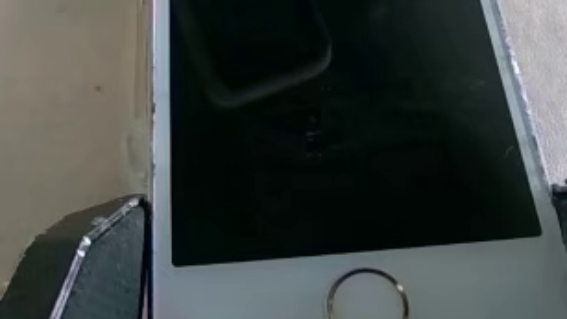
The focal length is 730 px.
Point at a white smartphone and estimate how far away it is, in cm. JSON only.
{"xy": [355, 229], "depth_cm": 9.8}
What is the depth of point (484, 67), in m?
0.11
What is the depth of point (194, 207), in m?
0.10
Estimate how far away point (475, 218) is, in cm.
9.8
